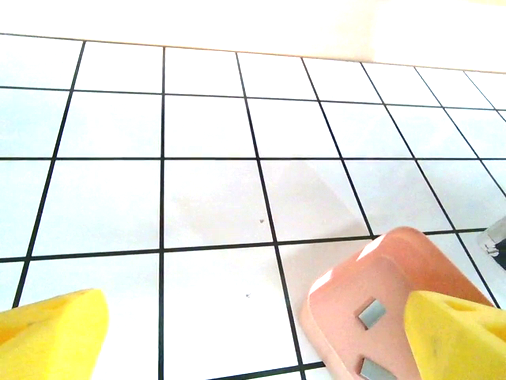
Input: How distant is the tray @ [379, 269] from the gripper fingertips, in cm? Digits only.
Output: 22.5
